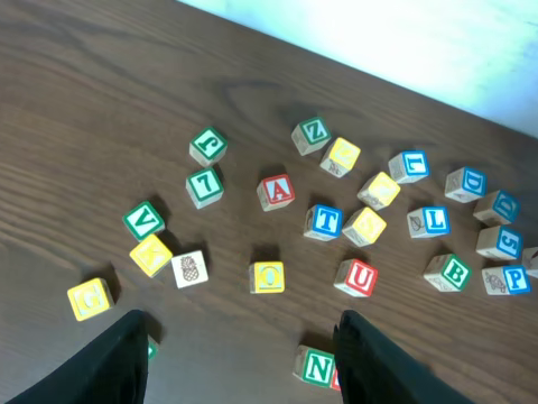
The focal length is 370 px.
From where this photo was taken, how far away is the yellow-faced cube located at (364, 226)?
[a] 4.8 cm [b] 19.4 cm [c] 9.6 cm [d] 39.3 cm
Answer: d
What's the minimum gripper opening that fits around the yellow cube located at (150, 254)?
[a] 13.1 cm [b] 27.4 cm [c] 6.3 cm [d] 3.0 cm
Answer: d
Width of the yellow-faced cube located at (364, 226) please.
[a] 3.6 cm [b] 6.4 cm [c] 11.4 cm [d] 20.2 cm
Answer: a
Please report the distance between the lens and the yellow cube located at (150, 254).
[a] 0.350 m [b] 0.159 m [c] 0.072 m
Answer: a
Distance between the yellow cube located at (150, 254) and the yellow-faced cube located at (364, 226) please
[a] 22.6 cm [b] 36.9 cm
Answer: a
